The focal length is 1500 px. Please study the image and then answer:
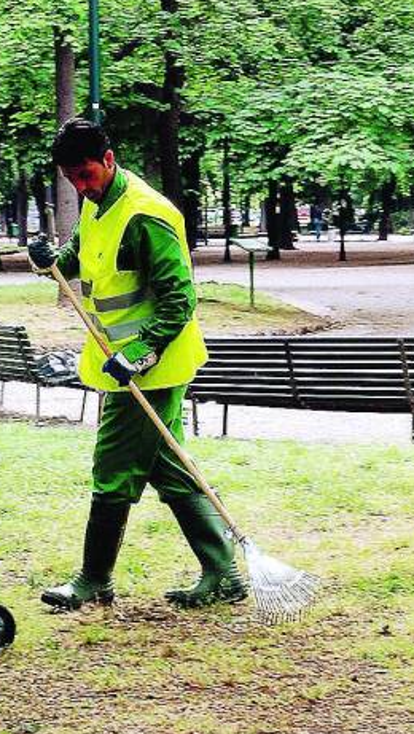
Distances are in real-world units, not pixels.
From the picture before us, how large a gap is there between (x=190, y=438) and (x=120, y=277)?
16.8 feet

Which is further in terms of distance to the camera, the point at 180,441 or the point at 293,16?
the point at 293,16

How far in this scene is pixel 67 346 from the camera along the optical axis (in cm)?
1851

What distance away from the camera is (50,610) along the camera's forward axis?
20.5ft

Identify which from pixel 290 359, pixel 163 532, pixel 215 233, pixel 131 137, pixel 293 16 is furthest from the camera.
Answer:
pixel 215 233

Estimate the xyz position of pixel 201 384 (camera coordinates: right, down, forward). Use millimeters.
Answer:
(-42, 128, 11189)

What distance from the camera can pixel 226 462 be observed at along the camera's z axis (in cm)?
964

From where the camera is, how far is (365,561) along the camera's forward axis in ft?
22.7

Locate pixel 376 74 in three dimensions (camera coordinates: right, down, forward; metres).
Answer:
(2.40, -4.13, 20.90)

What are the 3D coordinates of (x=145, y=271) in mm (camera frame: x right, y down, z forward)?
(-244, -380, 5949)

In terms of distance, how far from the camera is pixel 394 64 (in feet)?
70.0

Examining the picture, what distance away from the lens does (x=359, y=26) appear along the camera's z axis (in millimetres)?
22533

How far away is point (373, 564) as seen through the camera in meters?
6.84

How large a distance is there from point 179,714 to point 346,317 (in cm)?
1770

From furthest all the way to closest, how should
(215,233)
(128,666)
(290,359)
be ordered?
(215,233)
(290,359)
(128,666)

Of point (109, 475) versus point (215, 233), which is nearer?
point (109, 475)

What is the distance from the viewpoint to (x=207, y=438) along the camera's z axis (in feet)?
35.6

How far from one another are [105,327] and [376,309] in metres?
18.3

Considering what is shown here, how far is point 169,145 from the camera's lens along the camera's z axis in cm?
2359

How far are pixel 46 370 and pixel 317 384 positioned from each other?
289 cm

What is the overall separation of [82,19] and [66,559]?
47.3 ft

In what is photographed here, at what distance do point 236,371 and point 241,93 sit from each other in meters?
11.4

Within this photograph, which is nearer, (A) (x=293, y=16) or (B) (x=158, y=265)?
(B) (x=158, y=265)
